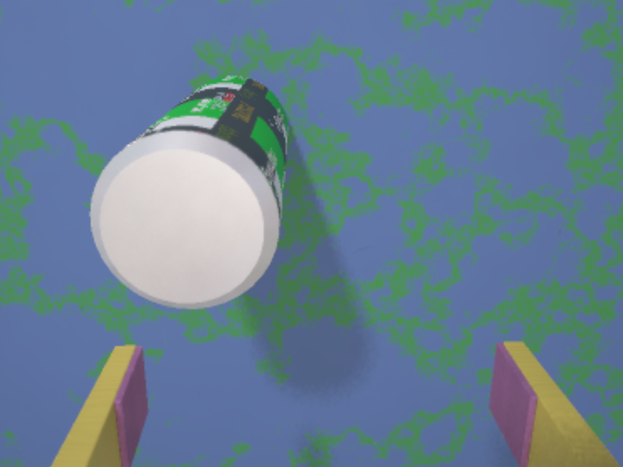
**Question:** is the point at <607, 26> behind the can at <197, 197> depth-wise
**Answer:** Yes.

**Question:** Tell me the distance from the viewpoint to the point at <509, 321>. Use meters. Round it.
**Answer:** 0.32 meters.

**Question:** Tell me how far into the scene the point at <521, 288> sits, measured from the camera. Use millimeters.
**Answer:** 316 millimeters.

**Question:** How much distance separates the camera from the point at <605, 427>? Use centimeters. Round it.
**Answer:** 35 centimeters.

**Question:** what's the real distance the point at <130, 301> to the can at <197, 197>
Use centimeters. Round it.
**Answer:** 18 centimeters.

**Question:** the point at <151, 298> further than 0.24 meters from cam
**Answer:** No.

